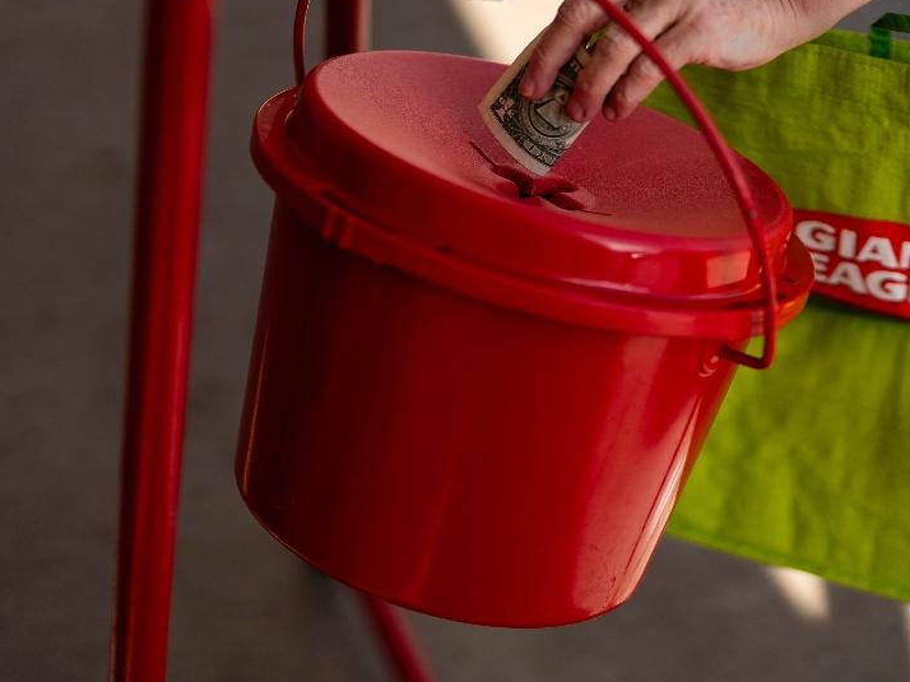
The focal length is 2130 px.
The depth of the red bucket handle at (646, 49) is 95.2 centimeters.
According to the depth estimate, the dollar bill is 104.8 centimeters from the camera.
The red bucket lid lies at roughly 95.8 centimeters from the camera.
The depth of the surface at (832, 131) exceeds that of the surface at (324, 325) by 16.7 centimeters.
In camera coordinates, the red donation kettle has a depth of 97.7 centimeters.
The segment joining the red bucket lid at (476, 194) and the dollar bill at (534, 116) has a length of 10.4 centimeters.
